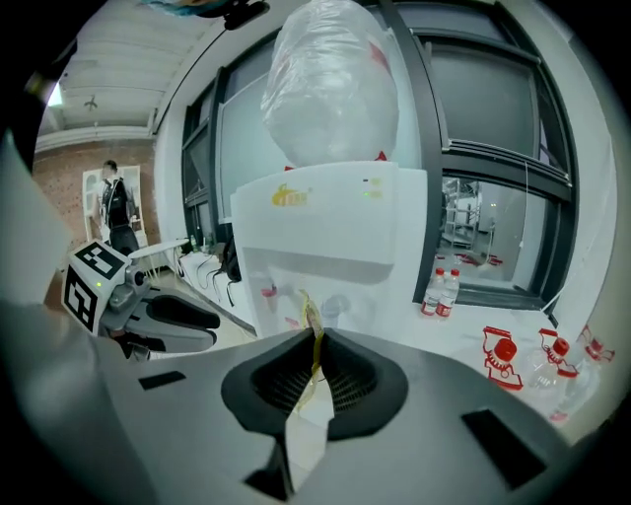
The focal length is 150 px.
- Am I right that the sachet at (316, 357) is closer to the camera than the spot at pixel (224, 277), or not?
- Yes.
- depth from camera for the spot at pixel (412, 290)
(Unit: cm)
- Close to 15.6 centimetres.
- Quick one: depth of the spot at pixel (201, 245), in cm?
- I'd say 175.9 centimetres.
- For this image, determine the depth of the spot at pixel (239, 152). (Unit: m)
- It's roughly 1.070 metres from the lens.
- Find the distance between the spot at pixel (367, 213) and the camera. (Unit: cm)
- Depth: 15.1 centimetres.
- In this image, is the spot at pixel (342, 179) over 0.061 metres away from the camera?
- Yes.
